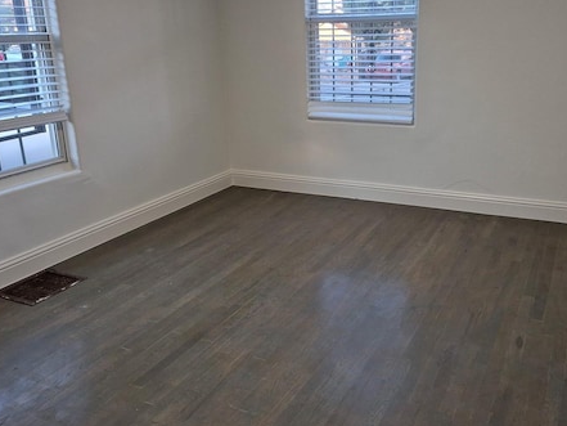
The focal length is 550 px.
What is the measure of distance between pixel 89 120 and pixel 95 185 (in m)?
0.43

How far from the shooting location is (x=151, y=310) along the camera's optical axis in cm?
293

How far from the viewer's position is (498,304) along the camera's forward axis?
277 cm

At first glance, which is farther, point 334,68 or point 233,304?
point 334,68

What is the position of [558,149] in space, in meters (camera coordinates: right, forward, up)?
(1.95, 3.71, 0.45)

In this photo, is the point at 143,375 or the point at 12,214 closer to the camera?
the point at 143,375

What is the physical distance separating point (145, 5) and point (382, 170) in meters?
2.16

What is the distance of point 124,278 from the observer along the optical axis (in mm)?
3318

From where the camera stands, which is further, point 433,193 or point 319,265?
point 433,193

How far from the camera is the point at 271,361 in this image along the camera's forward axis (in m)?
2.44

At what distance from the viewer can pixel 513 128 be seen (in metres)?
3.81

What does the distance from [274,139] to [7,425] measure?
123 inches

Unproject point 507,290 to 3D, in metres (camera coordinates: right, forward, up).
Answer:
(1.22, 2.91, -0.42)

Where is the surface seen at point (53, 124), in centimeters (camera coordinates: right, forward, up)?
(-142, 351, 55)

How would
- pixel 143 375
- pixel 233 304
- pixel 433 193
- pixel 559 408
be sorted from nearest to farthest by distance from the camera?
pixel 559 408, pixel 143 375, pixel 233 304, pixel 433 193

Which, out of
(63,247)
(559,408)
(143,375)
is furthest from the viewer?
(63,247)

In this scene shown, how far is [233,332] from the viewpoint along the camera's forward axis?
8.81 ft

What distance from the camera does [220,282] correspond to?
3.20m

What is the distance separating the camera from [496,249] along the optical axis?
3439 mm

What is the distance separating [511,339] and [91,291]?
87.6 inches

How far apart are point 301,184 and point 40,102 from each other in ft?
7.15

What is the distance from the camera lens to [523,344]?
2426 millimetres

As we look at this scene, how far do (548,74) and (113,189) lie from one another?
3105 mm
